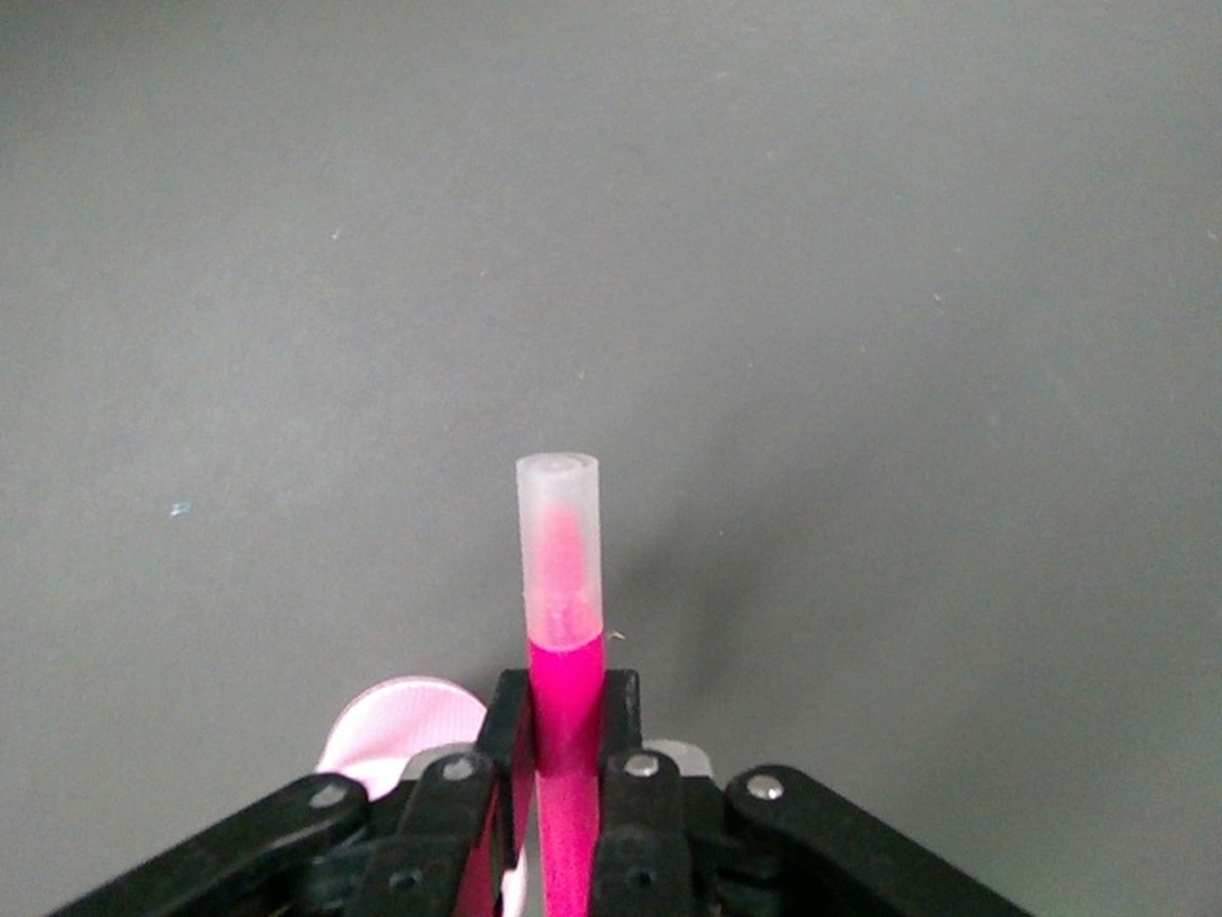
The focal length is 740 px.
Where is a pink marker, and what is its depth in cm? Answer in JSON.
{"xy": [558, 482], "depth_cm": 13.8}
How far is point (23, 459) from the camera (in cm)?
30.7
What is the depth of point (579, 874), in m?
0.157
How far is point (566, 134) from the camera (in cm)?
34.4
